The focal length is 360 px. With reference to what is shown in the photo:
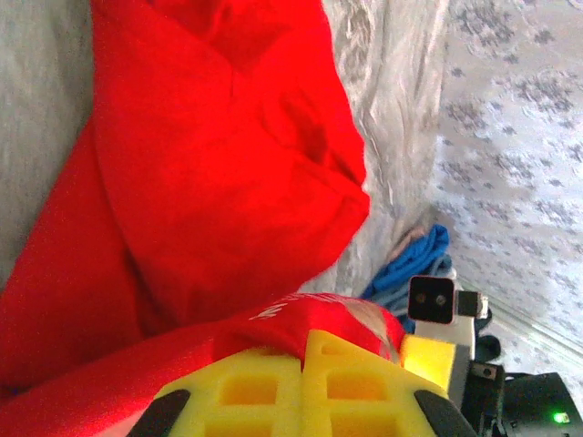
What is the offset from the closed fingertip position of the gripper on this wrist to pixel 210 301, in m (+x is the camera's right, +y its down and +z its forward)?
(-0.050, 0.012, 0.112)

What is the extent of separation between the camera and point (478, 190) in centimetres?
50.5

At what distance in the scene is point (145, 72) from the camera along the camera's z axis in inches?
5.12

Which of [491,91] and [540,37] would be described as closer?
[540,37]

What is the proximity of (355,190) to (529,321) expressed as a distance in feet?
2.29

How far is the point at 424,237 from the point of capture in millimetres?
568

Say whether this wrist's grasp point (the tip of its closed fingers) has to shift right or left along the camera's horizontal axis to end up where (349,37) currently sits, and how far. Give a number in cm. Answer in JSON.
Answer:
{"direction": "right", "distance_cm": 3.2}

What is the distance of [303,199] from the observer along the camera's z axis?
244 mm

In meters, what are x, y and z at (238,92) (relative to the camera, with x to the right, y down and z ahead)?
(-0.027, -0.059, 0.166)

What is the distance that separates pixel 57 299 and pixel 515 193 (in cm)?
50.1

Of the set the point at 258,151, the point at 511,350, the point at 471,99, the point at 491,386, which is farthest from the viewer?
the point at 511,350

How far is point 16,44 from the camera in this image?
3.98 inches

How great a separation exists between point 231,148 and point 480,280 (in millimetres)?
750

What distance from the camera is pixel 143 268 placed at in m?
0.17

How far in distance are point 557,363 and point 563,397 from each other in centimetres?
55.6

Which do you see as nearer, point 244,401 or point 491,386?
point 244,401

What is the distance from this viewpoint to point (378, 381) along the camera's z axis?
68 mm

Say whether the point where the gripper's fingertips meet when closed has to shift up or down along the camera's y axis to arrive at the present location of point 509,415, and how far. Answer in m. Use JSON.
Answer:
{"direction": "down", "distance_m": 0.136}

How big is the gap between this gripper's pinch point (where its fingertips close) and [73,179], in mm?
103

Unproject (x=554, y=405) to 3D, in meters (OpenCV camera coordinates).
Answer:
(0.217, 0.157, 0.298)

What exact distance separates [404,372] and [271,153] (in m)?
0.16

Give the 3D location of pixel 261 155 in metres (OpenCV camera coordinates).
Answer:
(-0.019, -0.035, 0.199)

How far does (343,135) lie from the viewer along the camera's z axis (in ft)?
0.79

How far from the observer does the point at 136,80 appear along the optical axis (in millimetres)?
129

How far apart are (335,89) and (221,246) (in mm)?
115

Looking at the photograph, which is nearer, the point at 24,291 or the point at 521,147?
the point at 24,291

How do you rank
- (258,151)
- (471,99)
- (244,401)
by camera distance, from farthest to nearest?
(471,99)
(258,151)
(244,401)
